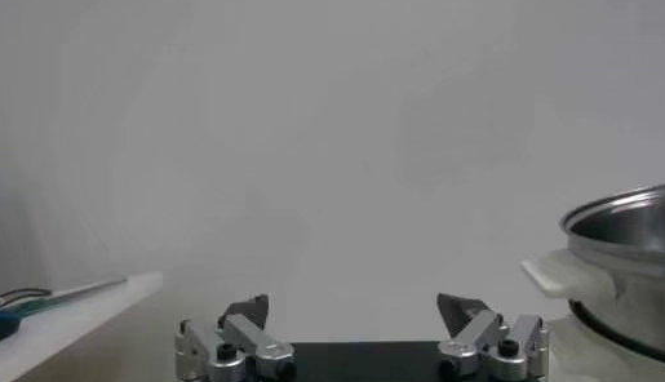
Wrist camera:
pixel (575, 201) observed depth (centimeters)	61.3
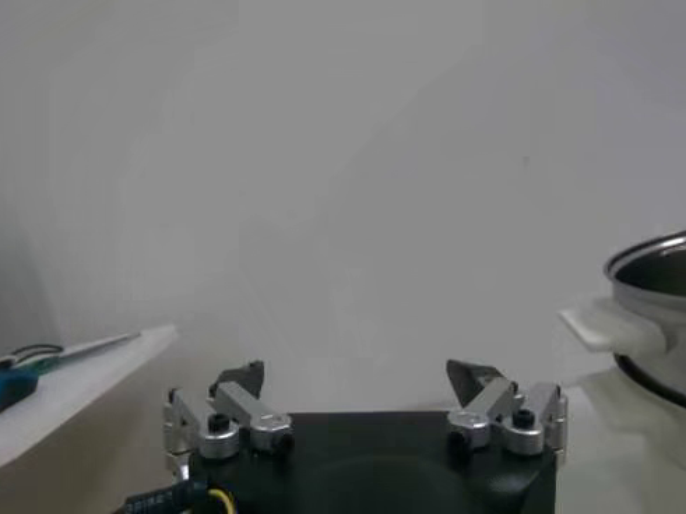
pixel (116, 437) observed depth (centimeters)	73.7
